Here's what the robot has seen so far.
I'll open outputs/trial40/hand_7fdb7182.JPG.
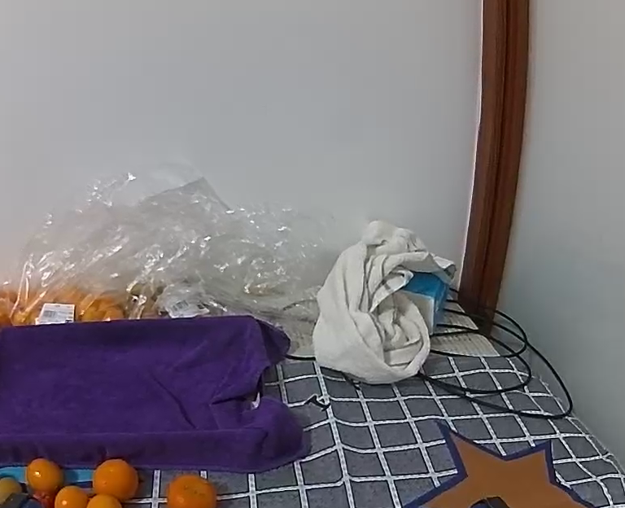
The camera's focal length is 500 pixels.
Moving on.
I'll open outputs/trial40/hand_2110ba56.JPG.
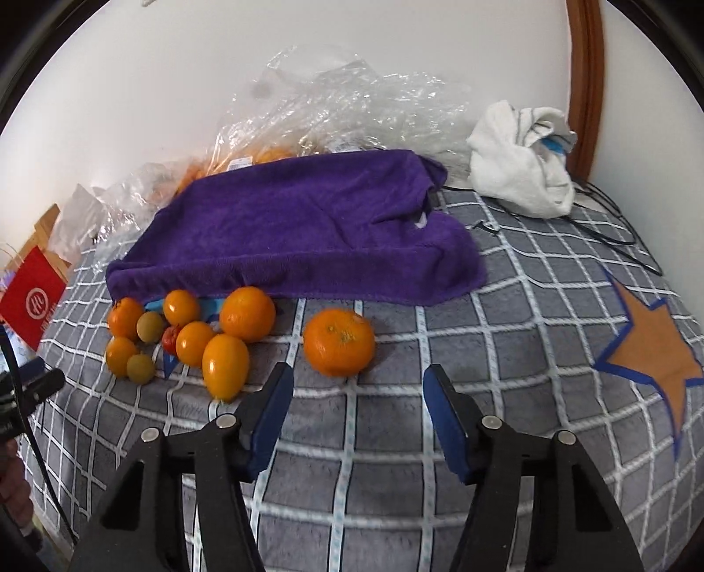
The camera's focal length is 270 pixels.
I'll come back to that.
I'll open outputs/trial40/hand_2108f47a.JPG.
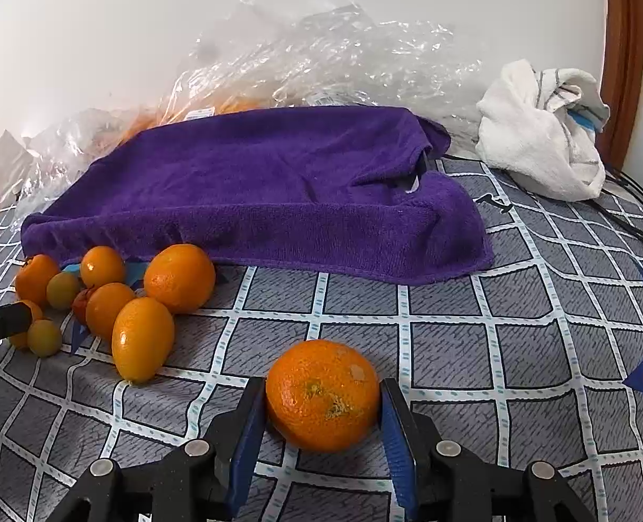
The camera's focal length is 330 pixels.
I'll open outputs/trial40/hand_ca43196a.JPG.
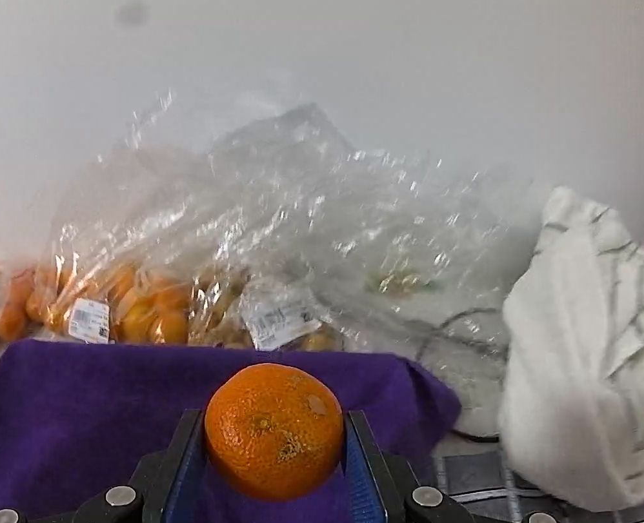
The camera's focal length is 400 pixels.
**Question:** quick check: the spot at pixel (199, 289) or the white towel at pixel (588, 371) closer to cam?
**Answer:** The white towel at pixel (588, 371).

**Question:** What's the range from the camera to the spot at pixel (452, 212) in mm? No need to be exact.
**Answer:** 308 millimeters.

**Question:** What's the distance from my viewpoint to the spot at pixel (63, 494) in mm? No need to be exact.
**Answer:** 185 millimeters.

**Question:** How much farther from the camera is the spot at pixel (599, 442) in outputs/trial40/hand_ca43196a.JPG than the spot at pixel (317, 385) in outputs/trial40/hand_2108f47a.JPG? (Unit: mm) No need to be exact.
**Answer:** 59 millimeters.

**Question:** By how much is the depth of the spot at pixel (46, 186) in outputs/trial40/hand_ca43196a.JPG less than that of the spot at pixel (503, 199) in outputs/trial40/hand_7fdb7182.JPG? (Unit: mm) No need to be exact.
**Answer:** 383 millimeters.

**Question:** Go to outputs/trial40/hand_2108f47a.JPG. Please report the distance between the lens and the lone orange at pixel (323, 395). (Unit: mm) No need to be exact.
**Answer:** 96 millimeters.

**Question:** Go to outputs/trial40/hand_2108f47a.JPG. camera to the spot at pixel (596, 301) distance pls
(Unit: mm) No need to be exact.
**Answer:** 142 millimeters.

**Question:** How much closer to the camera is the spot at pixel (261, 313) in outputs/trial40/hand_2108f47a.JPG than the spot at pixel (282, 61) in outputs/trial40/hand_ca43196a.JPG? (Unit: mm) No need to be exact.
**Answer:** 153 millimeters.

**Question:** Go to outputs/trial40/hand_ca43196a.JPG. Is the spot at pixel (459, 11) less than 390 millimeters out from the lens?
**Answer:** Yes.

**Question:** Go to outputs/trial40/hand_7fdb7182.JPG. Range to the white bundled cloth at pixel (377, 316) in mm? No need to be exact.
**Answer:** 569 millimeters.

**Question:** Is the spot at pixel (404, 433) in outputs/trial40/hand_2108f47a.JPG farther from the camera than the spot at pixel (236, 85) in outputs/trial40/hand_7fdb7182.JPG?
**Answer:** No.

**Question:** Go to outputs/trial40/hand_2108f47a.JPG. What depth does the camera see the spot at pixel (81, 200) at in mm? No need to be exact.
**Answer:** 259 millimeters.

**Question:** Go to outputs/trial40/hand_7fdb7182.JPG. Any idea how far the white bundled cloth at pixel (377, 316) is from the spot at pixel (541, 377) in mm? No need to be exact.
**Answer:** 259 millimeters.

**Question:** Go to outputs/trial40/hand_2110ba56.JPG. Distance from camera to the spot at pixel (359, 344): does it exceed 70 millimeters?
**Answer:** Yes.

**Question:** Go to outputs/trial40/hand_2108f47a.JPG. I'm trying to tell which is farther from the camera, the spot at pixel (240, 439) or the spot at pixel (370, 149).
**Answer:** The spot at pixel (370, 149).

